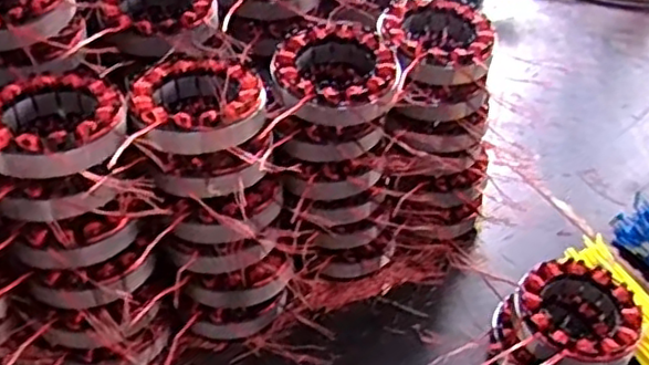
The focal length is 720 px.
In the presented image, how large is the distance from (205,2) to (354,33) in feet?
0.390

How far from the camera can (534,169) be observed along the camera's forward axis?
2.315 ft

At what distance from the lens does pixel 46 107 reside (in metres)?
0.466

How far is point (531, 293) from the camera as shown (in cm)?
50.4

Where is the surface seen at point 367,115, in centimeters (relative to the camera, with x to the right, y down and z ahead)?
(2.8, -4.4, 47.2)

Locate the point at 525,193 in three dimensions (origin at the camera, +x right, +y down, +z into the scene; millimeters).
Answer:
(187, 10, 661)

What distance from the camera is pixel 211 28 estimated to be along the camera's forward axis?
1.755ft

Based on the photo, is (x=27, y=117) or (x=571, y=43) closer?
(x=27, y=117)

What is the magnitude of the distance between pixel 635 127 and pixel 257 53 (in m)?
0.434

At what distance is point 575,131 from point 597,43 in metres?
0.201

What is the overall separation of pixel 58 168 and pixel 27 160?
0.060 ft

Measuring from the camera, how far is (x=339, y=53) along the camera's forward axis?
52.3 centimetres

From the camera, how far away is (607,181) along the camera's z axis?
0.692 m

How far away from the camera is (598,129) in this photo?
76.5 cm

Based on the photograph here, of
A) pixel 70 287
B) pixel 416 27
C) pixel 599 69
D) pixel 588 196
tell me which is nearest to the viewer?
pixel 70 287

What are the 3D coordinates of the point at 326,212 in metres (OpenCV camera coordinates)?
(0.002, 0.022, 0.519)

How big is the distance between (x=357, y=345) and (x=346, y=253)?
0.235 ft

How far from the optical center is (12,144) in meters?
0.411

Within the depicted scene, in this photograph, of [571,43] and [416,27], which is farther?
[571,43]

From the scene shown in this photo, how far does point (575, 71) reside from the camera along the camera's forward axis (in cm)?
83.6

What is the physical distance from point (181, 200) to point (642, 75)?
0.630m

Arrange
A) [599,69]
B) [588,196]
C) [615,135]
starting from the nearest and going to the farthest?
[588,196] < [615,135] < [599,69]

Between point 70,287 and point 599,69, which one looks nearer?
point 70,287
